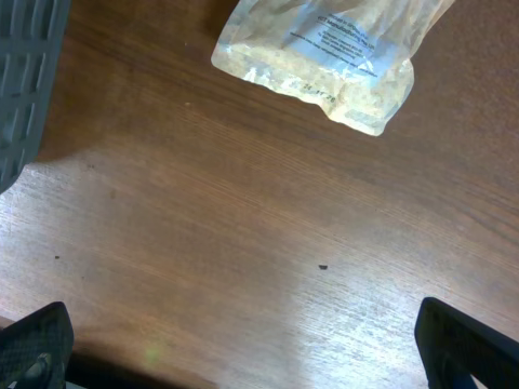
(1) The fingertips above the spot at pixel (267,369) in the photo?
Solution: Yes
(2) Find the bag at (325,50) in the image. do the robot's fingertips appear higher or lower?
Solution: Lower
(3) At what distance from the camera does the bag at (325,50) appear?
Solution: Approximately 23.8 cm
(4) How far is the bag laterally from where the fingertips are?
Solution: 5.4 cm to the right
